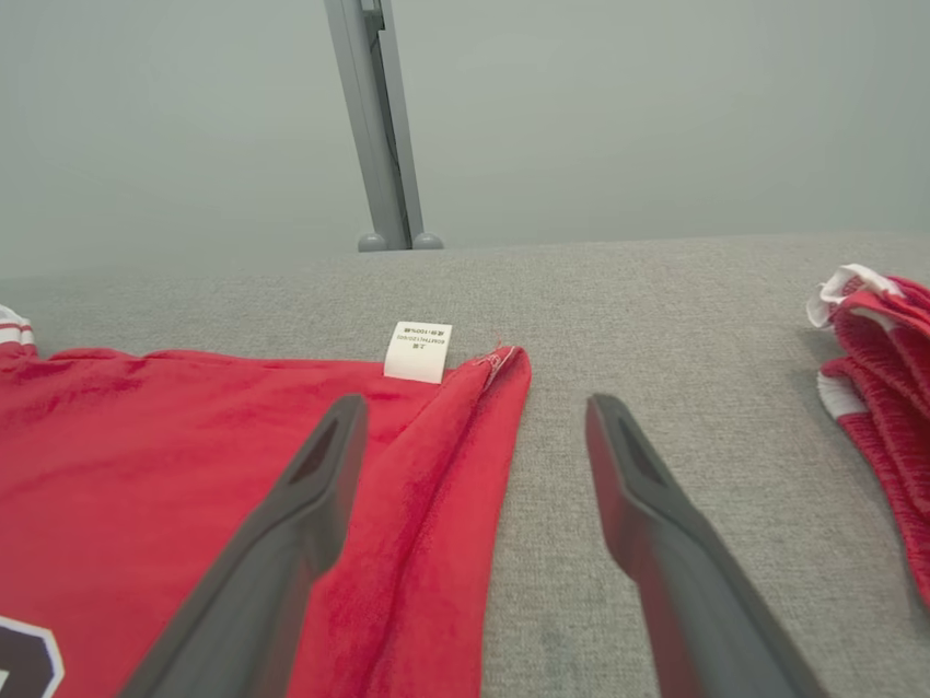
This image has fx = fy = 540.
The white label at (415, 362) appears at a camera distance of 0.232 m.
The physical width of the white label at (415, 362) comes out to 0.025 m.
